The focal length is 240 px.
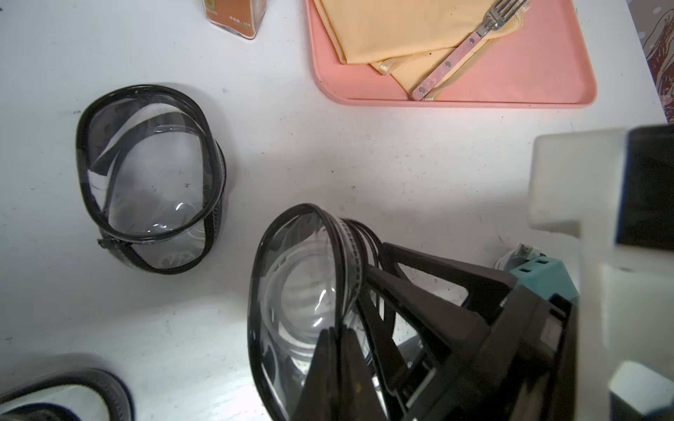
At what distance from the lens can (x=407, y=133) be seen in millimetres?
240

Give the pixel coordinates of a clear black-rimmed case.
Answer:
(145, 174)

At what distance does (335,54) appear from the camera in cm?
22.9

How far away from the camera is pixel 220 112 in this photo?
0.645ft

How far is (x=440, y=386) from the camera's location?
87mm

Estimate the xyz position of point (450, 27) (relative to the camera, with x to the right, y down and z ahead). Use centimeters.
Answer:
(12.8, -18.5, 26.2)

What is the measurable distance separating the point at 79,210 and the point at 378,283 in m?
0.205

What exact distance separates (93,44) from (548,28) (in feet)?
1.668

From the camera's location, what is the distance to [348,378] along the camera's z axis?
0.225 ft

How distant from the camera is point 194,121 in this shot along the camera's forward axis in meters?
0.171

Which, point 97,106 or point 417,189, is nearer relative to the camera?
point 97,106

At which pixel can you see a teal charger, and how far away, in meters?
[544,271], 0.212 meters

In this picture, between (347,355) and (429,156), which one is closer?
(347,355)

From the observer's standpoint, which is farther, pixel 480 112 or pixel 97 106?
pixel 480 112

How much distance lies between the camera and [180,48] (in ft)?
0.645

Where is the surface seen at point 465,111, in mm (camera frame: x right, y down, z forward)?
(145, -99, 265)

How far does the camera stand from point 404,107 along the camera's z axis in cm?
24.4

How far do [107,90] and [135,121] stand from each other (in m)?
0.043

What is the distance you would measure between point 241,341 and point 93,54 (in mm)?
232
